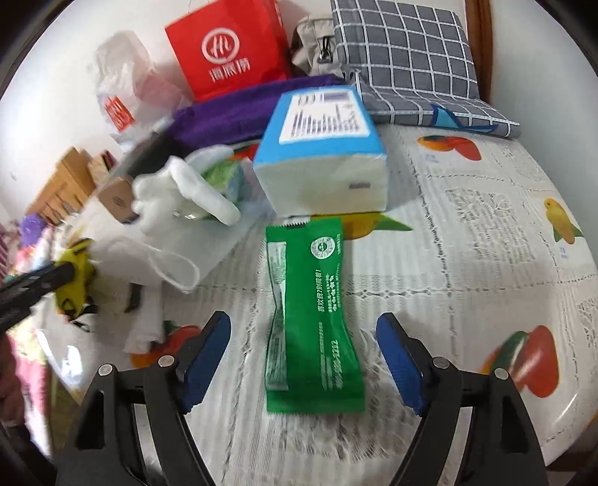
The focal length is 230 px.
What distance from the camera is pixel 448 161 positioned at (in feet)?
0.631

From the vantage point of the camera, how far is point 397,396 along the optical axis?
0.098m

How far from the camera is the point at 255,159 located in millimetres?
146

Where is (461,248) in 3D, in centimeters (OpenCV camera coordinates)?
(11.2, -0.4, 13.7)

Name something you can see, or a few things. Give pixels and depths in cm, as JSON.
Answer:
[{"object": "counter", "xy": [467, 262], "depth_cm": 13.0}, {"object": "flat green foil sachet", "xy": [312, 318], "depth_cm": 12.5}]

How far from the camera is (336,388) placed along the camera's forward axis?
0.105 metres

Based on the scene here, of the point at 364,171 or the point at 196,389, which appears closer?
the point at 196,389

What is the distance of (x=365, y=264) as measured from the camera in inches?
5.75

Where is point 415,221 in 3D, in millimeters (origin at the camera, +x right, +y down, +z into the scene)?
(84, -25, 158)

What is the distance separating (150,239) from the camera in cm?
12.4

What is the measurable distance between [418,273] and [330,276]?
0.057 m

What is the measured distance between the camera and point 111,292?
0.178m

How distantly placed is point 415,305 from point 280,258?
0.295 feet

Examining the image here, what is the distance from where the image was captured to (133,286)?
0.174 metres

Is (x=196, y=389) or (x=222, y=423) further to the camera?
(x=222, y=423)

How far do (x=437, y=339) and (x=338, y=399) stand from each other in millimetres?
64

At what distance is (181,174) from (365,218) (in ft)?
0.472
